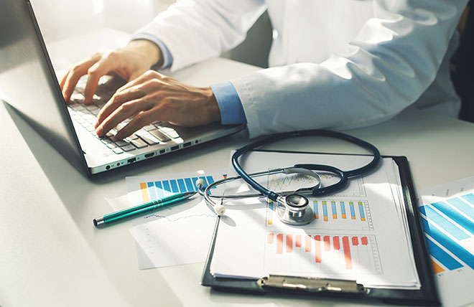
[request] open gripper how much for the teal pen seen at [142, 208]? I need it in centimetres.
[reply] 1.0 cm or so.
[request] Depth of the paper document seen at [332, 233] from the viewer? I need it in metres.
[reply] Approximately 0.757 m.
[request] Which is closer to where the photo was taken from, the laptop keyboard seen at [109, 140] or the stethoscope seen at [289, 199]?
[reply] I'd say the stethoscope.
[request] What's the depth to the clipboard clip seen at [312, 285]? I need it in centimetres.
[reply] 68.5 cm from the camera.
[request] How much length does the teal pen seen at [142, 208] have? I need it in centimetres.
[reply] About 12.8 cm.
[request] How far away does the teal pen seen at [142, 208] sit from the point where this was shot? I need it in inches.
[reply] Roughly 31.6 in.
